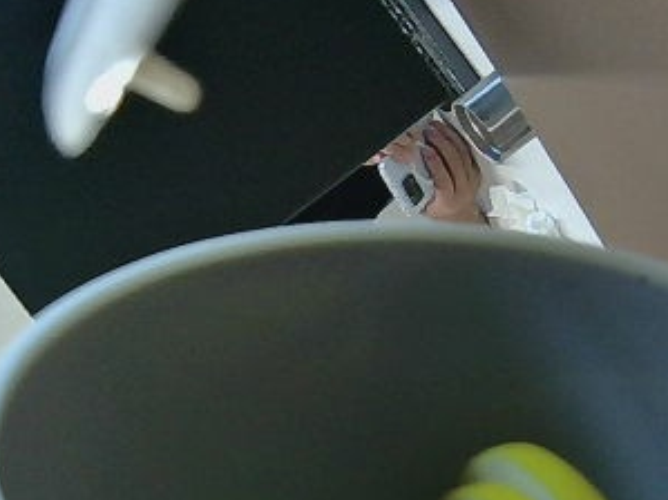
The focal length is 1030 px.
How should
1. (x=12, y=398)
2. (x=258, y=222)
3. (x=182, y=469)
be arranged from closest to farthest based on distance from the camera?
(x=12, y=398) < (x=182, y=469) < (x=258, y=222)

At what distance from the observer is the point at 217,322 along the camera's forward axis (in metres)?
0.12

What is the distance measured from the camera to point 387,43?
0.72 meters

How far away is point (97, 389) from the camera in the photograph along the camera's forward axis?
11.6cm

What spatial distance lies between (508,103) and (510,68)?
0.06m

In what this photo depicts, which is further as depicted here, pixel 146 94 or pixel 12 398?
pixel 146 94

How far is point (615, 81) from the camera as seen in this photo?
573mm

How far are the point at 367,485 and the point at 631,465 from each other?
0.114ft

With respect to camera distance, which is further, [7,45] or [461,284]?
[7,45]

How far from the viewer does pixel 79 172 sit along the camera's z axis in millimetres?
694

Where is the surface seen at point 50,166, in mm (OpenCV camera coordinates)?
(-191, -56, 693)

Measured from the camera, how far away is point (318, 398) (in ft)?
0.44

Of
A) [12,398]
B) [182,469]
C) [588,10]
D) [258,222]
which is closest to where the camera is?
[12,398]

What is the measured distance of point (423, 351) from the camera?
0.447 ft

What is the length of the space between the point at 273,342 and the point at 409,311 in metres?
0.02

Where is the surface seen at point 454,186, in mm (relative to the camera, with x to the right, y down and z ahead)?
(142, -74, 1227)

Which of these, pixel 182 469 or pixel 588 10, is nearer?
pixel 182 469

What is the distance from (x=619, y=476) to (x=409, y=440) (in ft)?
0.09

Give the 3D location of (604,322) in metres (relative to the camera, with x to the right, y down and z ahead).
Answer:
(0.034, 0.009, 0.131)

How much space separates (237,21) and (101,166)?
137 millimetres

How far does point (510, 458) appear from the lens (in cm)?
13.0

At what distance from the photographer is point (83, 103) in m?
0.68

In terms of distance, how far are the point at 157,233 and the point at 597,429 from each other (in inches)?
22.90
